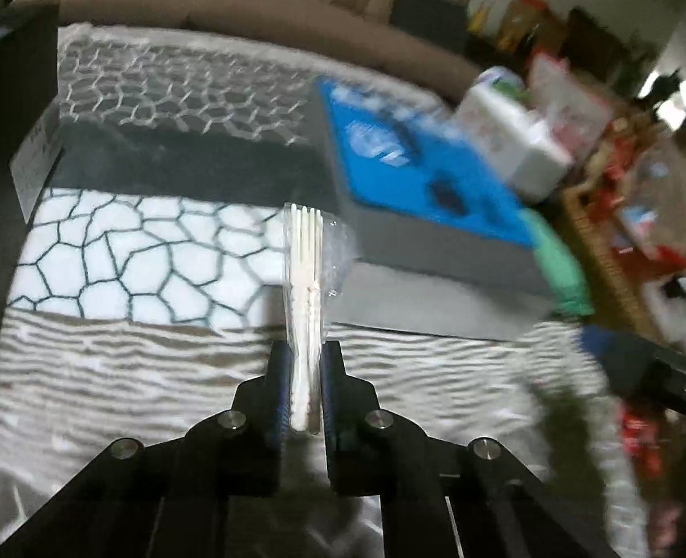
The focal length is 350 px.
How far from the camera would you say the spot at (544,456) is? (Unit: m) 0.205 m, roughly.
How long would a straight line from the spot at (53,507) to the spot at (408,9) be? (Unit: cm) They're about 168.0 cm apart.
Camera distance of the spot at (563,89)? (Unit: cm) It's 40.1 cm away.
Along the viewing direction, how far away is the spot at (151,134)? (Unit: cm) It's 24.6 cm away.
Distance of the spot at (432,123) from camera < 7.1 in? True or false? False
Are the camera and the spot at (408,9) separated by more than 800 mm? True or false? True
